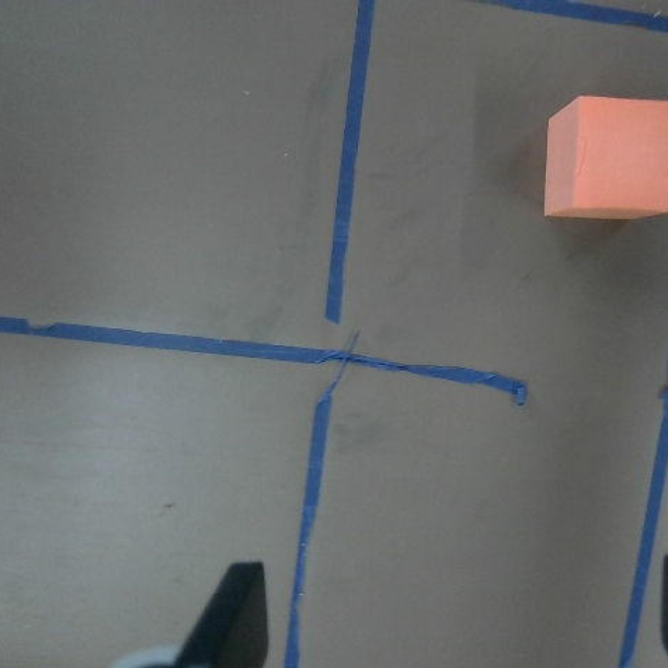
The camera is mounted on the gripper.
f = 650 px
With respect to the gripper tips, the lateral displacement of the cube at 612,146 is 4.0 in to the right.
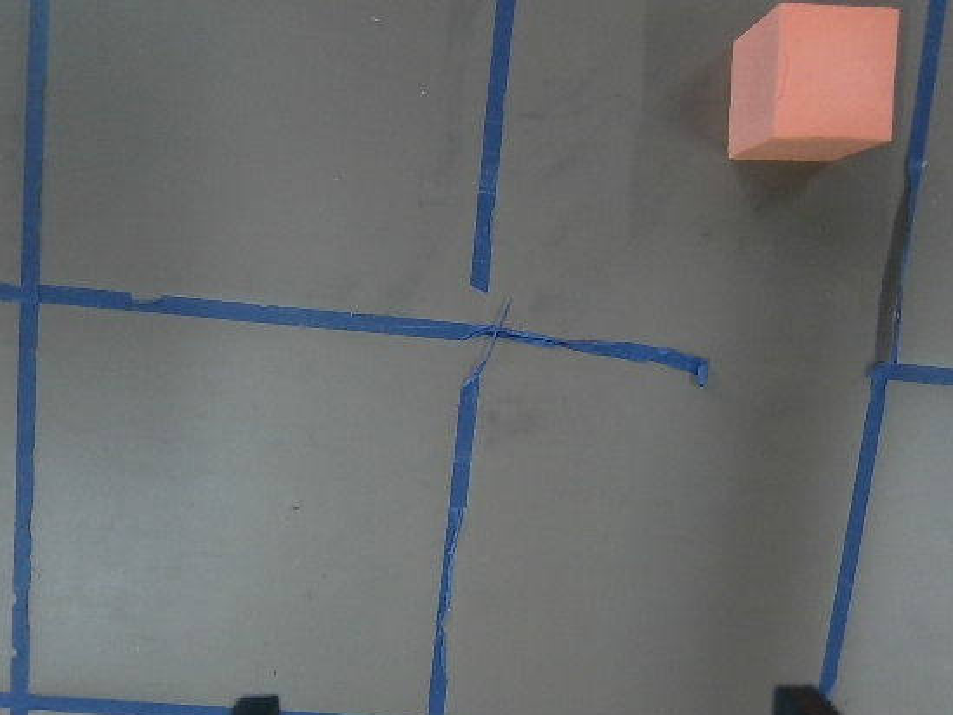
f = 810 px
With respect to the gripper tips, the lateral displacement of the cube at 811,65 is 6.1 in to the right.
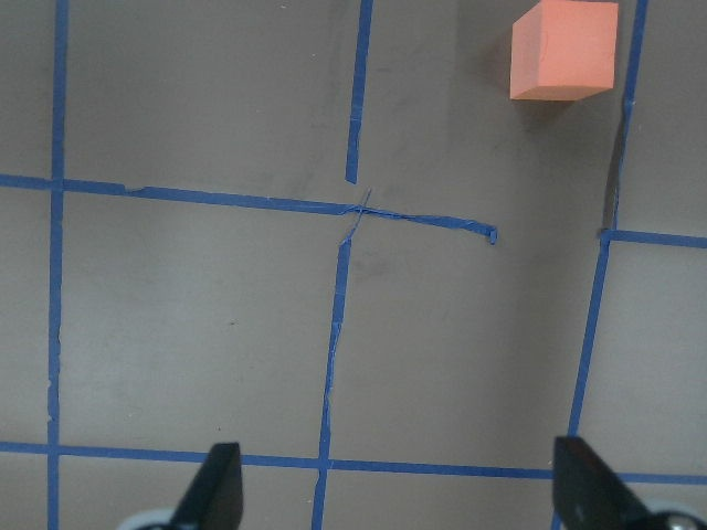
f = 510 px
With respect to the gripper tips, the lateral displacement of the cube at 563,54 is 5.6 in to the right.
